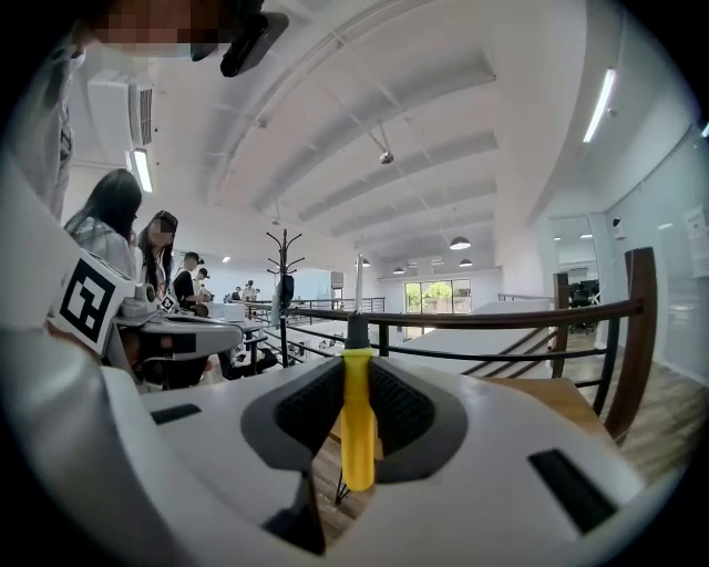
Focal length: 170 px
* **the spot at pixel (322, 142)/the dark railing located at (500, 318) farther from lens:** The spot at pixel (322, 142)
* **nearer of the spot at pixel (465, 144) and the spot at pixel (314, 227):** The spot at pixel (465, 144)
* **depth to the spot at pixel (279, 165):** 3.1 metres
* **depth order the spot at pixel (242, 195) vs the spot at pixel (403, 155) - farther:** The spot at pixel (242, 195)
